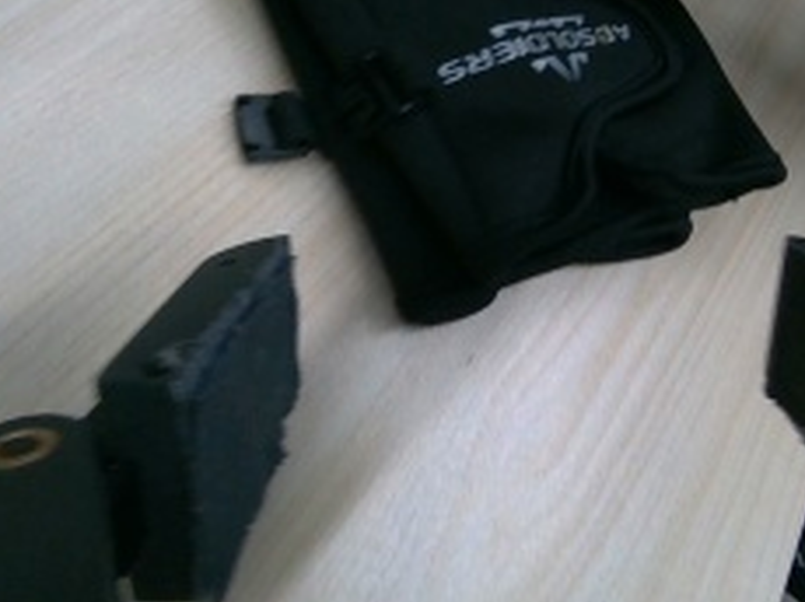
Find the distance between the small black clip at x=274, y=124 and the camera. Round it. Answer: 15 centimeters.
